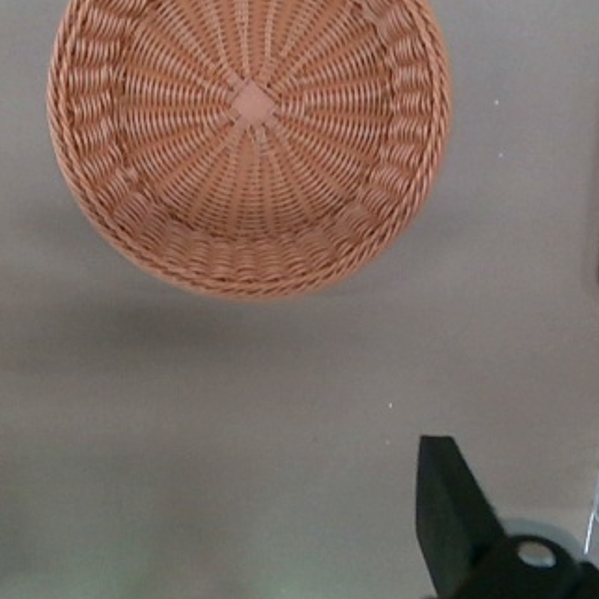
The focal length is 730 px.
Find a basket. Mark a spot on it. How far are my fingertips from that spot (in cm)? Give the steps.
Where the fingertips would meet: at (210, 446), depth ≈ 16.3 cm
Basket: at (249, 79), depth ≈ 56.8 cm
Forward = object depth - fingertip depth = 56.8 - 16.3 = 40.5 cm
Right of the fingertips ≈ 0.0 cm
Down from the fingertips ≈ -15.9 cm
Distance = √(forward² + right² + down²) = √(40.5² + 0.0² + (-15.9)²) = 43.5 cm
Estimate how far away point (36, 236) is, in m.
0.608
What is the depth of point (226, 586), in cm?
68.2
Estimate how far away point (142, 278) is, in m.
0.616
